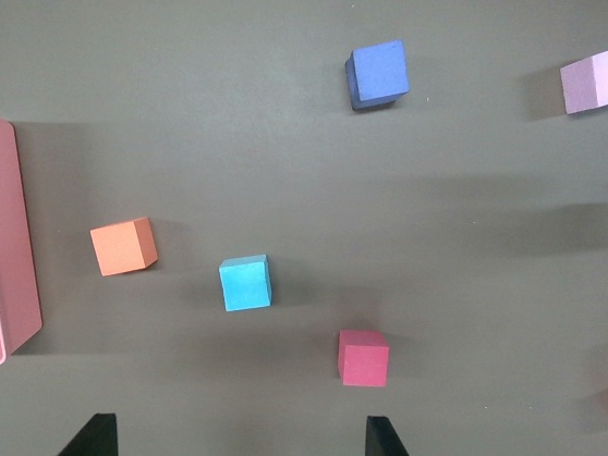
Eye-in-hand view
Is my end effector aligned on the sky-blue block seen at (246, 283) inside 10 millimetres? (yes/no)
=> No
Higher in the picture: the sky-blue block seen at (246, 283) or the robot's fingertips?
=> The sky-blue block seen at (246, 283)
